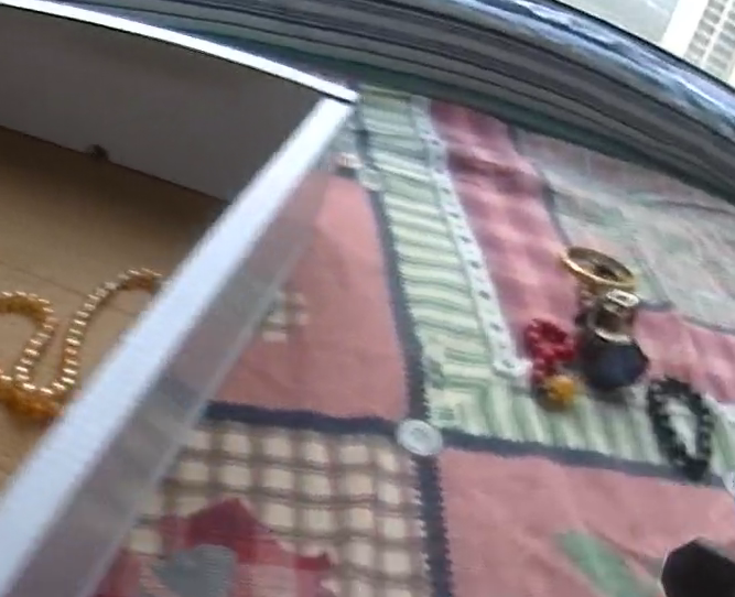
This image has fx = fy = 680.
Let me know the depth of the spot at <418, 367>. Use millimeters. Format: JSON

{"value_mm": 382}

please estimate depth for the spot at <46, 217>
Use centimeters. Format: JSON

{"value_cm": 38}

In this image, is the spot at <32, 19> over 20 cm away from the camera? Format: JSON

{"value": true}

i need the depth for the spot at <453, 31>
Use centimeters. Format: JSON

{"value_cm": 66}

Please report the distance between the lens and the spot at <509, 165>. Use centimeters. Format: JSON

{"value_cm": 61}

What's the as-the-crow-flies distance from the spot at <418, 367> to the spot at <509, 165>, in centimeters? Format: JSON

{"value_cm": 30}

